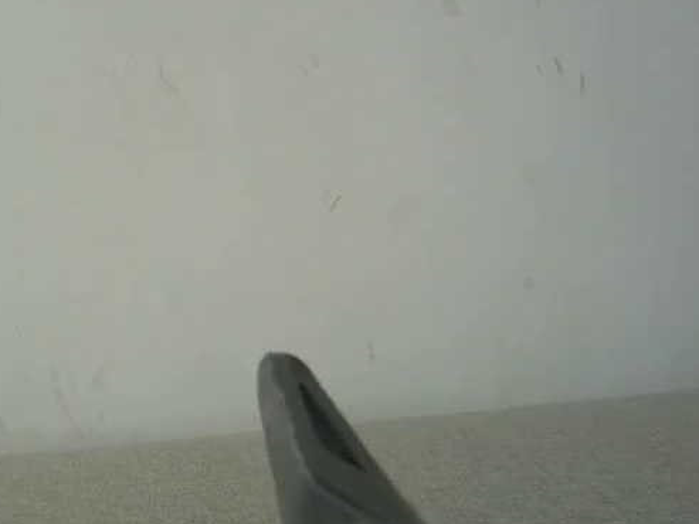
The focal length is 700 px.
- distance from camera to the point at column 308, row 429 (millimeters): 87
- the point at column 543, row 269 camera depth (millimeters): 622
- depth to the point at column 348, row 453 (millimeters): 85
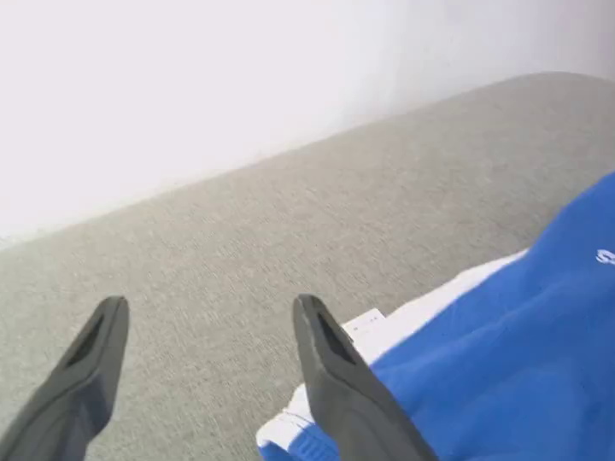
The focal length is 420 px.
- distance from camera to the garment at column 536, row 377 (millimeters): 220
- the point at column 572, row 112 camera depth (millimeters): 506
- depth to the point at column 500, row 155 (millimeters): 425
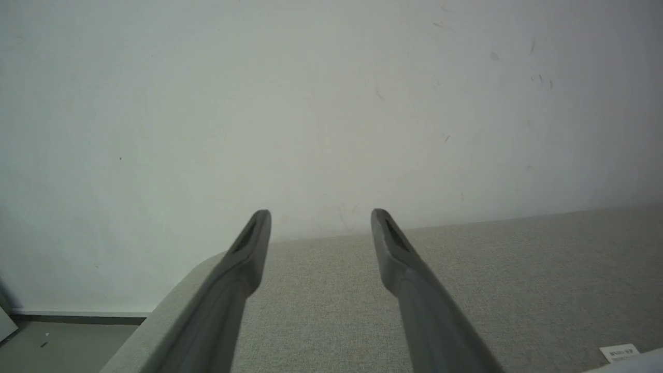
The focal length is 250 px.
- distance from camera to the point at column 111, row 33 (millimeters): 516
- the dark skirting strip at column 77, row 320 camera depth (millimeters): 1009
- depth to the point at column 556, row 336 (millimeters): 207
